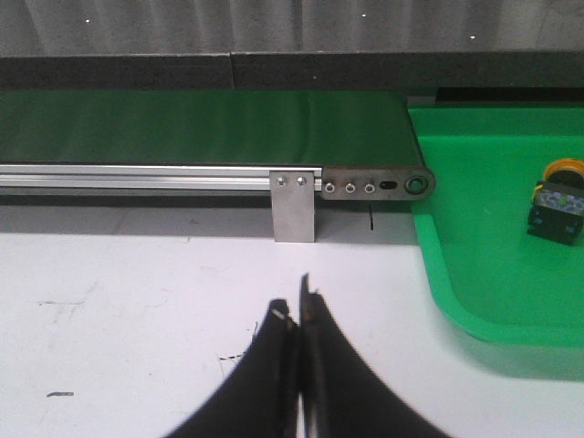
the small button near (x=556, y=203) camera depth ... 34.5 centimetres
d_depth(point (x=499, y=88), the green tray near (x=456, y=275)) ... 15.1 centimetres
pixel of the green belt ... (x=202, y=128)
